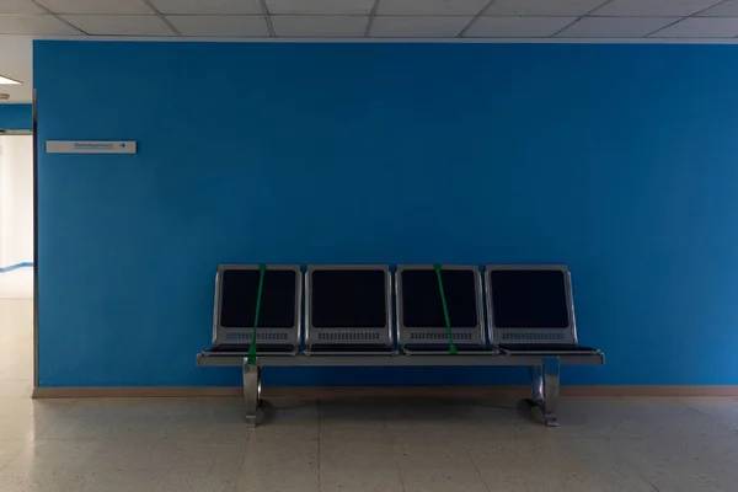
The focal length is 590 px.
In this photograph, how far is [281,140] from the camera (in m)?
4.12

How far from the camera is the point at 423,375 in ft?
13.9

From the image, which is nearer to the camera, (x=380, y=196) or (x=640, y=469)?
(x=640, y=469)

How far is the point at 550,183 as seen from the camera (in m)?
4.19

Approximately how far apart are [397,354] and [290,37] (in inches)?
88.2

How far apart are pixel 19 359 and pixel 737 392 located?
226 inches

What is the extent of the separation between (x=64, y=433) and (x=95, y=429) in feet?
0.53

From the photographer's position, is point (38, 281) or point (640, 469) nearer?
point (640, 469)

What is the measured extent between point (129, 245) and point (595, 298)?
10.8ft

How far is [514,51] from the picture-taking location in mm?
4145

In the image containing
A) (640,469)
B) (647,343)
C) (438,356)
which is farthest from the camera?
(647,343)

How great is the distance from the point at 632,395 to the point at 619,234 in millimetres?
1164

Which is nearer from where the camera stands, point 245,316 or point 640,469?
point 640,469

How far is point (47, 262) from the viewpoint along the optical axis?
13.3ft

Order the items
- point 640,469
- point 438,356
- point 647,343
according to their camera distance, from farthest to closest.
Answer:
point 647,343 → point 438,356 → point 640,469

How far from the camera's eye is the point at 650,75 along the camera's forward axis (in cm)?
417

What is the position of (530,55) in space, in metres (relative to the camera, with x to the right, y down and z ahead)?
(1.13, -1.33, 4.15)

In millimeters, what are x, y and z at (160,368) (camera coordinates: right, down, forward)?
(-1456, 854, 4145)

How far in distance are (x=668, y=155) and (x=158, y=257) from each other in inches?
144

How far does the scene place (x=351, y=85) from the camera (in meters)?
4.11

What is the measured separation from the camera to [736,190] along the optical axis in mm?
4215

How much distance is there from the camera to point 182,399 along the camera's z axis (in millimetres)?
4098

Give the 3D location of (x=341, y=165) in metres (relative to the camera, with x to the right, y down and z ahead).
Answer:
(-0.19, -0.56, 4.14)
